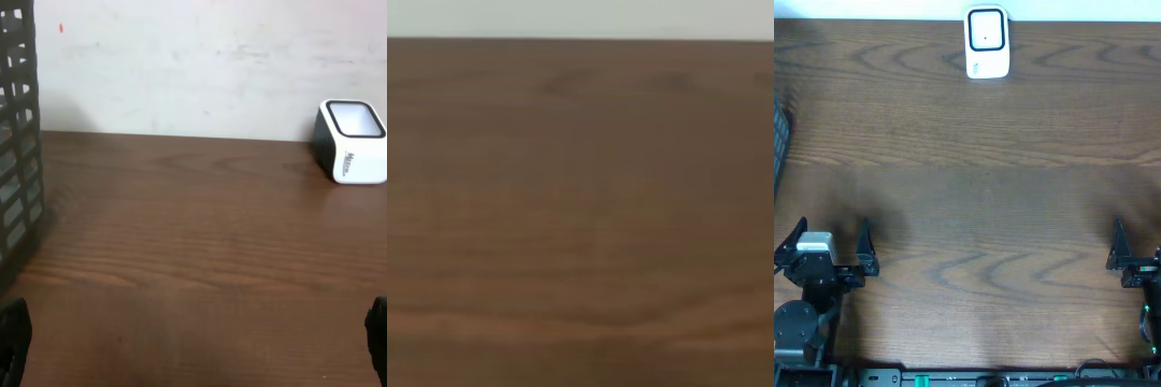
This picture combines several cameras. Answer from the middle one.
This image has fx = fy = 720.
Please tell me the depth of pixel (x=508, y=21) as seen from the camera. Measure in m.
0.582
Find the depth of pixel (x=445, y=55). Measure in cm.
55.9
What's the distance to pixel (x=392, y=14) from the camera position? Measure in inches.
22.7
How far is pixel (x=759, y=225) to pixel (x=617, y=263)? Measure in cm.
8.4
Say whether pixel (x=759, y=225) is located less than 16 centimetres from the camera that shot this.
no
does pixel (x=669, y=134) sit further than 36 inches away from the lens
no
